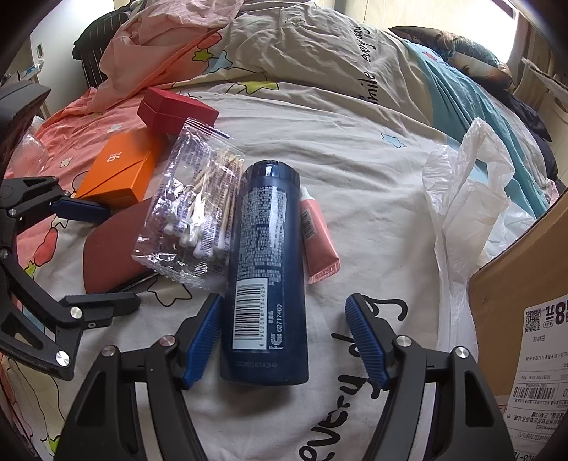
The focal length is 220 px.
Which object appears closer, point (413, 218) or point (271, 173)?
point (271, 173)

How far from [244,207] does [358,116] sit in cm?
22.9

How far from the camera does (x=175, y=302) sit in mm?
116

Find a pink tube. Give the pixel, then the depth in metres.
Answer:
[315, 233], 0.128 metres

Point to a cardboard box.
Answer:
[514, 319]

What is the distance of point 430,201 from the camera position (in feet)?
0.40

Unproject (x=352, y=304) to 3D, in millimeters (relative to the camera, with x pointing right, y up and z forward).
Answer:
(35, -32, 106)

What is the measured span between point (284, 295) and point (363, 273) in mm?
63

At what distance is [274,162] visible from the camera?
0.458 feet

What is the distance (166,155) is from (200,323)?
0.593 feet

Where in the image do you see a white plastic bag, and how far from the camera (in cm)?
[468,198], 12.6 cm

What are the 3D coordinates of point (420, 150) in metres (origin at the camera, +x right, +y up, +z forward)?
(0.172, 0.117, 0.221)

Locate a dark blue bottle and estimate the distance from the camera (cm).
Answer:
(269,255), 10.3 cm

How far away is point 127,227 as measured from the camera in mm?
126

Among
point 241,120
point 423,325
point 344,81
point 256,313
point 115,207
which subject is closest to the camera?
point 256,313

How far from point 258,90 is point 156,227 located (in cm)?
26.9

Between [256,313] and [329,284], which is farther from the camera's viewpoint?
[329,284]

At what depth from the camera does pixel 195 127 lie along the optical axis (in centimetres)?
14.9

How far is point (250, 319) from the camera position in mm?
89

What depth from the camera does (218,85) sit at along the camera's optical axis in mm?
277

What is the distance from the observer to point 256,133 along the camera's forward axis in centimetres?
20.5
